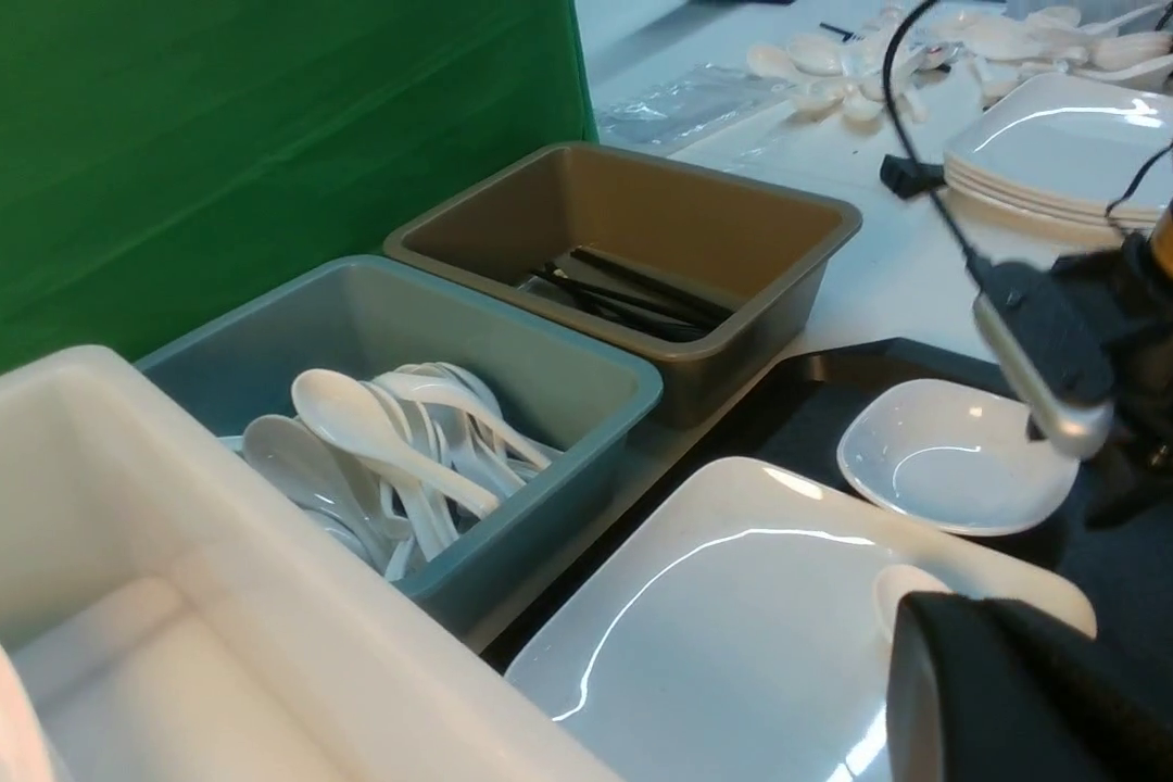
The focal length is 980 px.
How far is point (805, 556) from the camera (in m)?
0.559
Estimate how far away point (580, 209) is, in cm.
88.8
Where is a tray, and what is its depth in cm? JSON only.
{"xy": [1161, 568], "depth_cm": 53.4}
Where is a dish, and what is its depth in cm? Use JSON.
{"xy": [940, 459], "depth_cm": 61.1}
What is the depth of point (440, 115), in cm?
78.6
